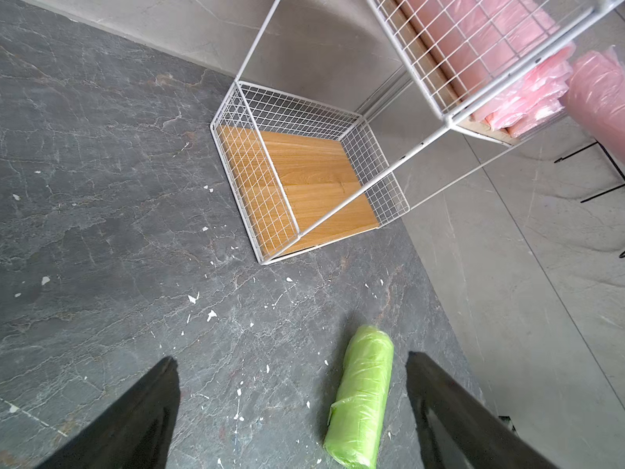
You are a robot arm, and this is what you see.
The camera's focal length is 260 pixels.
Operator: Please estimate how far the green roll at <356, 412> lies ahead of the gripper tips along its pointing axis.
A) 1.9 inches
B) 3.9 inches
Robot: B)
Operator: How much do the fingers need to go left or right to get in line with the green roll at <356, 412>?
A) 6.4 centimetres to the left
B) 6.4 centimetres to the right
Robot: B)
